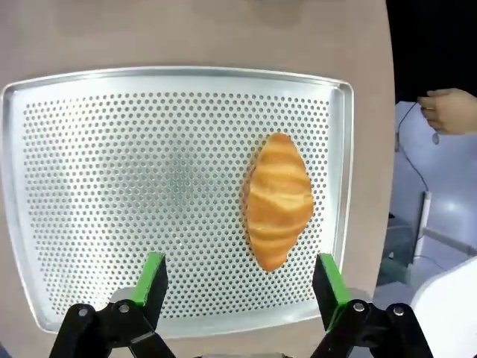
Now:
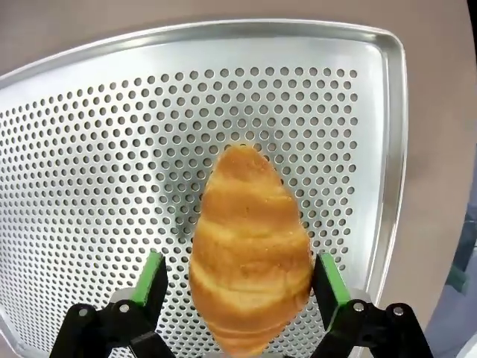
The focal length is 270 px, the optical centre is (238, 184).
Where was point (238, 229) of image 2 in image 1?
[284, 169]
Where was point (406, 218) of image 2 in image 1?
[355, 182]
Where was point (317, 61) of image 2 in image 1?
[311, 96]
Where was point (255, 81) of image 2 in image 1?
[282, 103]
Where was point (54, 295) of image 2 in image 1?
[118, 245]
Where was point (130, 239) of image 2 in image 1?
[202, 189]
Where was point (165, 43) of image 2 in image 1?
[239, 77]
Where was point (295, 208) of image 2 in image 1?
[304, 164]
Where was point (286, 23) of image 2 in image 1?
[299, 76]
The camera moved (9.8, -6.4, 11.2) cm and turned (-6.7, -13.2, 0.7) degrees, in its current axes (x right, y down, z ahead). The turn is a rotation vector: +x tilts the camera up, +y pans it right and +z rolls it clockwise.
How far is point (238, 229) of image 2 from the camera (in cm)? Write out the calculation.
In image 1: (284, 169)
Lens distortion: small
Without the rotation = (284, 169) rotated by (6.7, 13.2, -0.7) degrees = (353, 134)
Shift in x = 353 − 238 = 115 px
Pixels from centre = 353 − 238 = 115 px
Depth = (focal length × move right − pixels from centre × move ahead) ÷ shift = (270 × 9.8 − 115 × 11.2) ÷ 115 = (2646 − 1288) ÷ 115 = 1358 ÷ 115 = 11.8 cm
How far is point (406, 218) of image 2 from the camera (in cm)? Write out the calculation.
In image 1: (355, 182)
Lens distortion: too large to triangulate
Depth ≈ 16.3 cm
